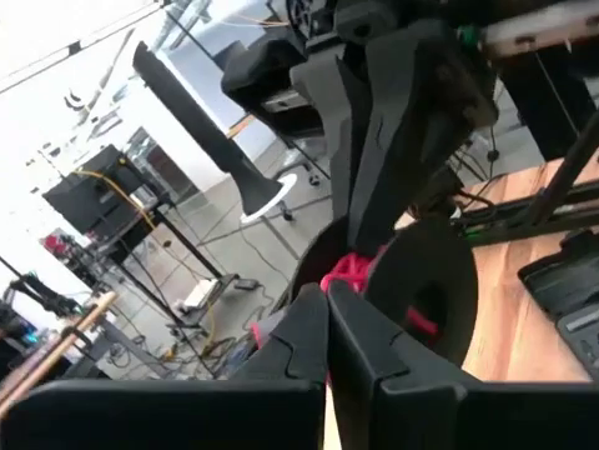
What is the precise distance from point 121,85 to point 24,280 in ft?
7.167

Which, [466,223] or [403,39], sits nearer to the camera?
[403,39]

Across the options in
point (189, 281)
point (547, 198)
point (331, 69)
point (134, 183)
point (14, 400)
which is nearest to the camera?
point (331, 69)

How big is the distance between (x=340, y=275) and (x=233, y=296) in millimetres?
3369

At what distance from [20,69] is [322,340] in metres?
4.290

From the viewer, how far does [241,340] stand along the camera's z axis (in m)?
2.722

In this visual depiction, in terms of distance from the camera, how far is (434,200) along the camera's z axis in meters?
0.646

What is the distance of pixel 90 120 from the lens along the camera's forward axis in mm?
3800

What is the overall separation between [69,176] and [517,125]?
9.556 feet

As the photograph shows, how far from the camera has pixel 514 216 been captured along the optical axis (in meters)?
0.584

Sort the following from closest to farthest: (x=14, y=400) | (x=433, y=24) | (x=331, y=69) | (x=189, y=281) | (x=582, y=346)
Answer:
(x=433, y=24), (x=331, y=69), (x=582, y=346), (x=14, y=400), (x=189, y=281)

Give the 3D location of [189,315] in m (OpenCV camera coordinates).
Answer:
(-0.913, 0.747, 3.308)

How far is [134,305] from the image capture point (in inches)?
132.51

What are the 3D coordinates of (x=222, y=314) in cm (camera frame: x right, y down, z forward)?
(-62.7, 72.7, 327.4)

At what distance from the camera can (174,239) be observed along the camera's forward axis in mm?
3243

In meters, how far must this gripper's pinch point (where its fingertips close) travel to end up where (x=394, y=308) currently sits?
0.031

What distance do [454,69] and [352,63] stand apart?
0.045 metres

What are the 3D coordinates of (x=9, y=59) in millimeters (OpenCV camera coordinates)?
(-2434, -1387, 3317)

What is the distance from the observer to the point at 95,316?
2.422m

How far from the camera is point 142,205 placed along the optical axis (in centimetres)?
301.2

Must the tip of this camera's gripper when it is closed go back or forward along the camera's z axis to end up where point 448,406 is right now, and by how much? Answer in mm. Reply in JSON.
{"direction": "back", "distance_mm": 68}

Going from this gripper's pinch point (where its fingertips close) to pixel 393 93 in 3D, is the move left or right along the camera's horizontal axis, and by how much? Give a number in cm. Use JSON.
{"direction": "right", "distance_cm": 2.6}

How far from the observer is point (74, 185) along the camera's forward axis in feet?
8.981

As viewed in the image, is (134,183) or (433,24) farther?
(134,183)

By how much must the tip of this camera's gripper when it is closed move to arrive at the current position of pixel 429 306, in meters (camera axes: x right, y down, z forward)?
(0.038, 0.009, 0.033)

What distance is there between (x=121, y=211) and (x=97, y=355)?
3.324 ft

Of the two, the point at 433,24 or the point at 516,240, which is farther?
the point at 516,240
